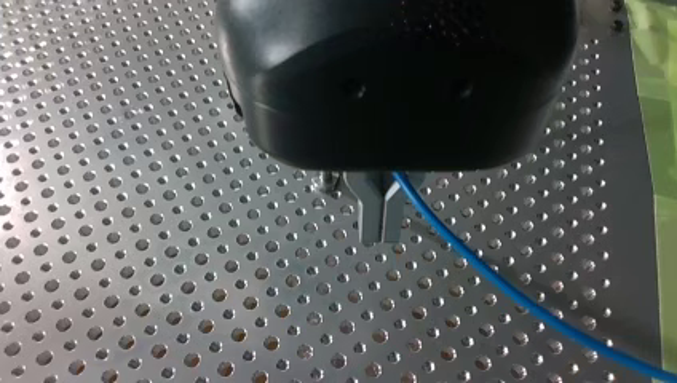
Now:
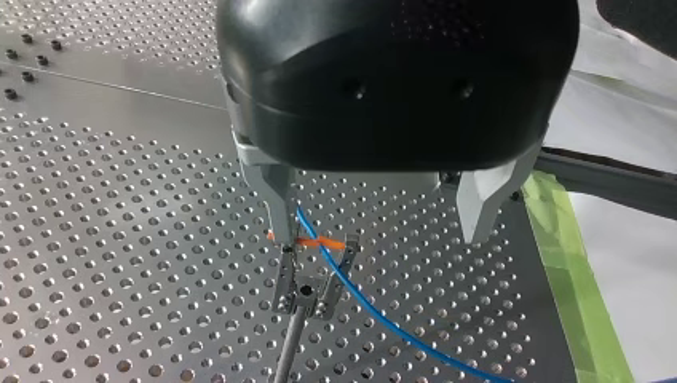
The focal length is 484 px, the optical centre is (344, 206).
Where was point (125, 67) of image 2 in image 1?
out of view
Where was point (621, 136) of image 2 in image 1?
out of view
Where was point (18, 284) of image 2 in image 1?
[112, 85]
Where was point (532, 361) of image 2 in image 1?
[602, 183]
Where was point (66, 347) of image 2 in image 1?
[147, 133]
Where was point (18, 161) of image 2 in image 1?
out of view
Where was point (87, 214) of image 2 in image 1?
[171, 33]
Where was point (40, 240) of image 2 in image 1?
[132, 52]
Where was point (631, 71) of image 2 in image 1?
out of view
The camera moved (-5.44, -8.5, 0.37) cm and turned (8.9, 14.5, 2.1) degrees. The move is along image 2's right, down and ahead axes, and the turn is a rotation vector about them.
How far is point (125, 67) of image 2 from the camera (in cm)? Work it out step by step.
Same point in image 1: out of view, so can't triangulate
Depth ≈ 51.5 cm
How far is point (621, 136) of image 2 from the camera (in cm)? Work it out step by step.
Same point in image 1: out of view, so can't triangulate
Depth ≈ 63.3 cm
